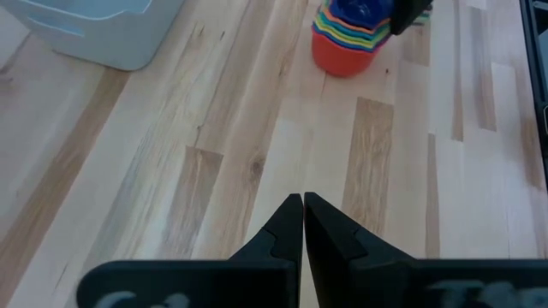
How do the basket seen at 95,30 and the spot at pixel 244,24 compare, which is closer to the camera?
Going with the basket seen at 95,30.
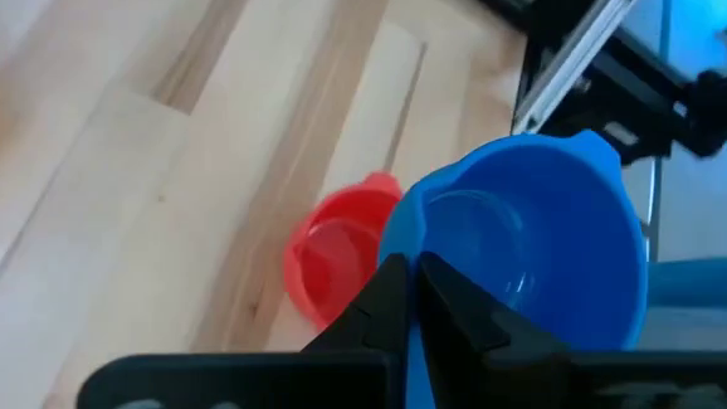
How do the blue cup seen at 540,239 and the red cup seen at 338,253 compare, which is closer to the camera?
Going with the blue cup.
